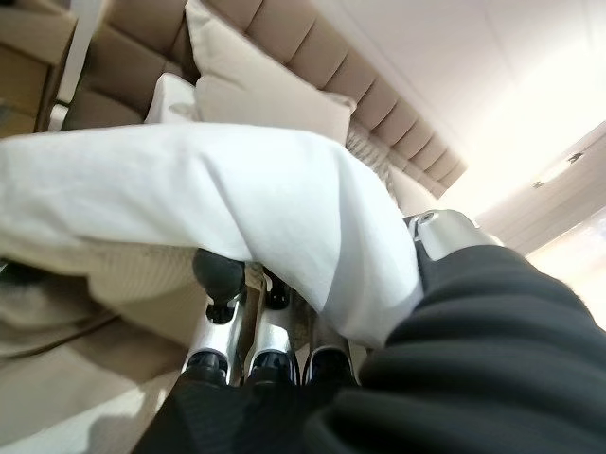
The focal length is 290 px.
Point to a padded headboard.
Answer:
(283, 56)

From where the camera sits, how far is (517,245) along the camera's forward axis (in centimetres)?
250.2

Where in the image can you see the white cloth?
(189,189)
